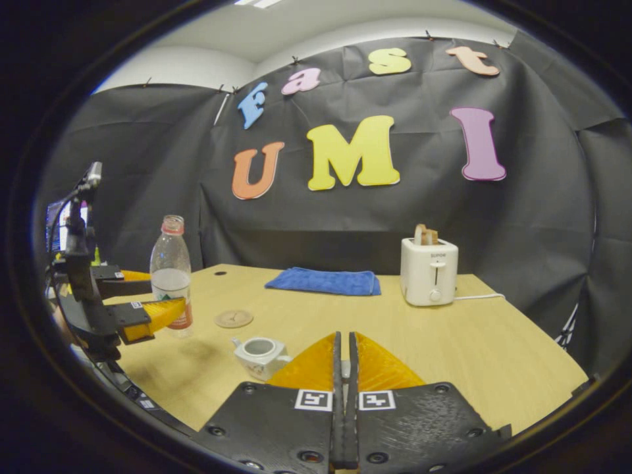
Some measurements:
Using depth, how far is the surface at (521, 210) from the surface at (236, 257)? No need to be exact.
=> I get 124 cm.
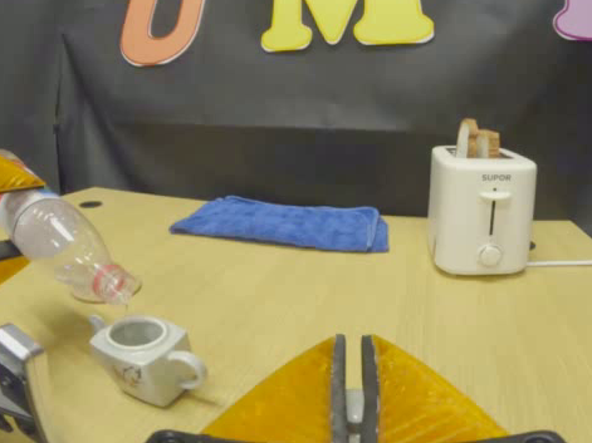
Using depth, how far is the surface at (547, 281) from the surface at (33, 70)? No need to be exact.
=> I get 139 cm.
